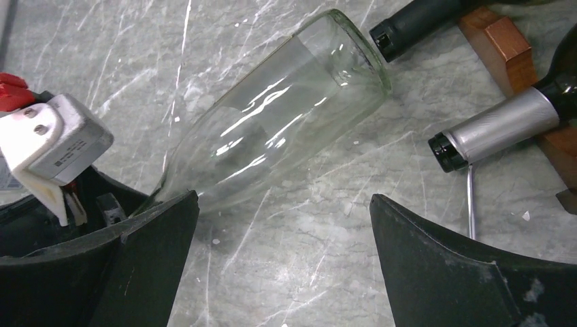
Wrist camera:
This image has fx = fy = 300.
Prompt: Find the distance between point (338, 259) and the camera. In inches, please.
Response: The depth is 10.1 inches.

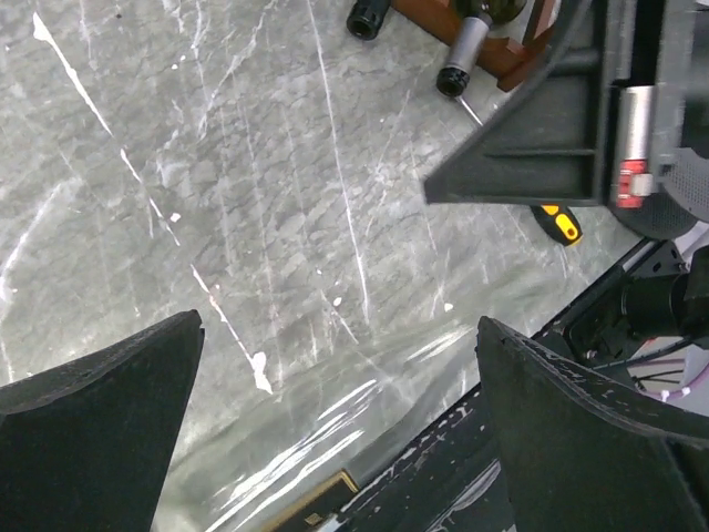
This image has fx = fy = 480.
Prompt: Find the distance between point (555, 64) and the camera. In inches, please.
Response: The depth is 7.9 inches.

